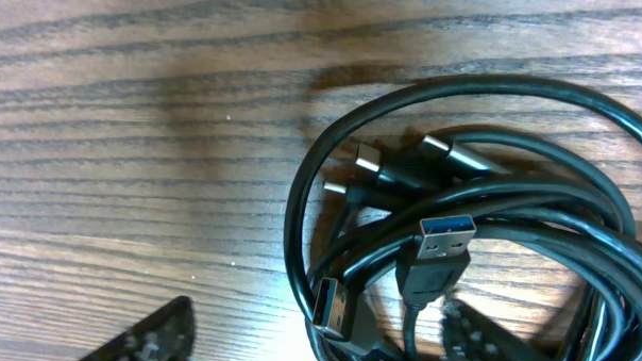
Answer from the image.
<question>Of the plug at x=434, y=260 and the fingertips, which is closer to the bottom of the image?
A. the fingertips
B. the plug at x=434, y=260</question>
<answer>A</answer>
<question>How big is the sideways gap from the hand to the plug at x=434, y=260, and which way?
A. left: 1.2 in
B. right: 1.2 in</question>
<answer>B</answer>
